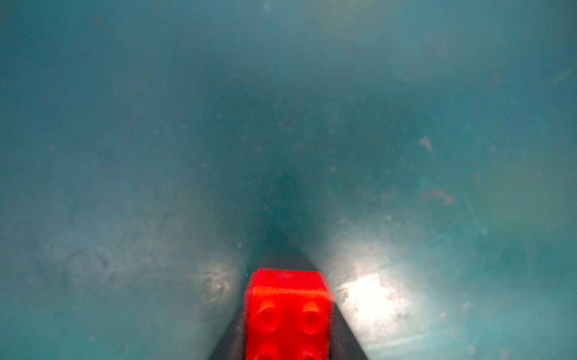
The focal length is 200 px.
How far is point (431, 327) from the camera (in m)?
0.098
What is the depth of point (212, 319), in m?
0.097
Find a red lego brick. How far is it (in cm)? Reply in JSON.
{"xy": [289, 299], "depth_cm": 7.4}
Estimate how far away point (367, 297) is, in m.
0.096
